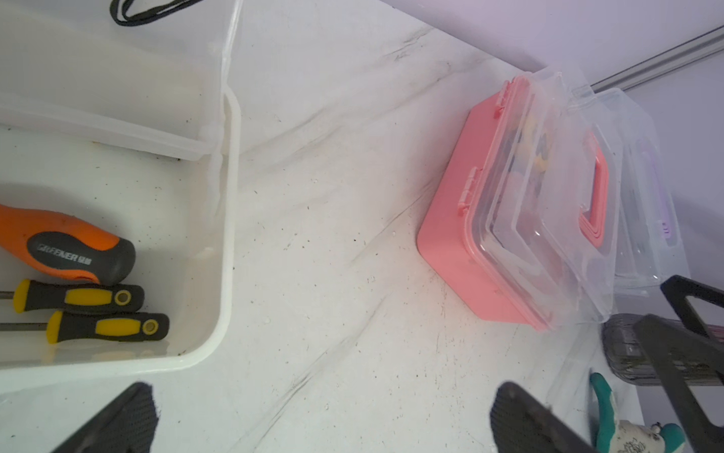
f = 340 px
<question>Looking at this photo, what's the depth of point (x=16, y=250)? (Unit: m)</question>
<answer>approx. 0.160 metres</answer>
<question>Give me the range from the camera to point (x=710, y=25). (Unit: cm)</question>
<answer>approx. 61.7 centimetres</answer>
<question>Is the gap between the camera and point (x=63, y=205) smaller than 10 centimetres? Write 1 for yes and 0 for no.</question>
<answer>0</answer>
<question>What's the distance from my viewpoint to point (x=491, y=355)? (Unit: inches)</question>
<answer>approx. 16.9 inches</answer>
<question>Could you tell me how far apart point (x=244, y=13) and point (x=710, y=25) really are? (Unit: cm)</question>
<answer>approx. 77.5 centimetres</answer>
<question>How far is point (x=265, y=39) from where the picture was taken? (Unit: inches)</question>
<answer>approx. 12.0 inches</answer>
